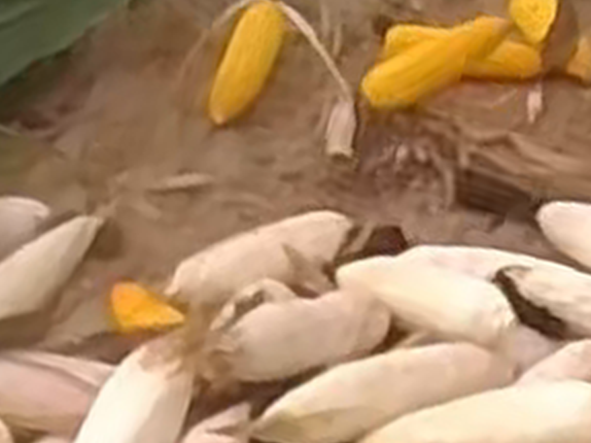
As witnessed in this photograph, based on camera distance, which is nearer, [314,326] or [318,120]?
[314,326]

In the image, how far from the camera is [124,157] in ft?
5.26

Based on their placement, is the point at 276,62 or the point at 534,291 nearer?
the point at 534,291

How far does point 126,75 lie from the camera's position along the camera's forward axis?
1.77 meters

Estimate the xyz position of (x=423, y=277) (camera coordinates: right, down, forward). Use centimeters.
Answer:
(10.6, 4.6, 131.0)

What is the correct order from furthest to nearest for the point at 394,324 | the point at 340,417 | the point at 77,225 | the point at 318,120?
the point at 318,120 > the point at 77,225 > the point at 394,324 > the point at 340,417

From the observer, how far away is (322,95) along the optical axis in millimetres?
1713

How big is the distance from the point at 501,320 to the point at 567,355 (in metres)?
0.06

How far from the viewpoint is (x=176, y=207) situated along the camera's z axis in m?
1.50

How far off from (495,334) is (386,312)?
0.313 ft

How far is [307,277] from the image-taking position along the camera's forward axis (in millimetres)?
1380

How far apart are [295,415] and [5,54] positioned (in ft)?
2.63

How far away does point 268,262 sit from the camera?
136.0cm

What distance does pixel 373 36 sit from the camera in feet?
6.09

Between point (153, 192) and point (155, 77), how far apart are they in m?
0.26

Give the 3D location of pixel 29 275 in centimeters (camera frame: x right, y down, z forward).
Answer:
(-22.7, 4.6, 137.8)

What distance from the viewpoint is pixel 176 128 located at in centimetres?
164.9

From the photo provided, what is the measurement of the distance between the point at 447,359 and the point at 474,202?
37.9cm

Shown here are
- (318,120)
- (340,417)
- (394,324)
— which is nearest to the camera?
(340,417)

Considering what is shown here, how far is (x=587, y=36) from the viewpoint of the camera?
1.69 meters

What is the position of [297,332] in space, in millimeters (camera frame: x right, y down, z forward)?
(2, 83, 1180)

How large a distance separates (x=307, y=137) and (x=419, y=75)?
0.449ft
